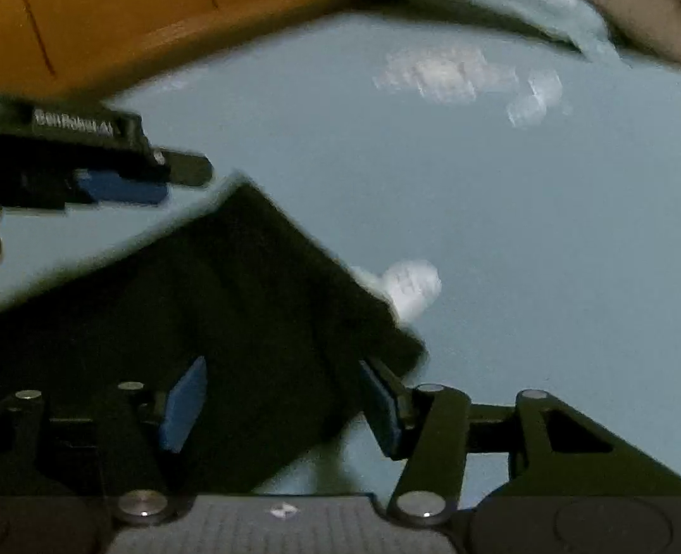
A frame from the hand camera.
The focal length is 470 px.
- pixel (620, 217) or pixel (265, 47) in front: pixel (620, 217)
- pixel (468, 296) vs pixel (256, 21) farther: pixel (256, 21)
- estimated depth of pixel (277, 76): 503 millimeters
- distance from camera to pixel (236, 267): 251 millimeters
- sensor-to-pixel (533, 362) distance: 182 millimeters
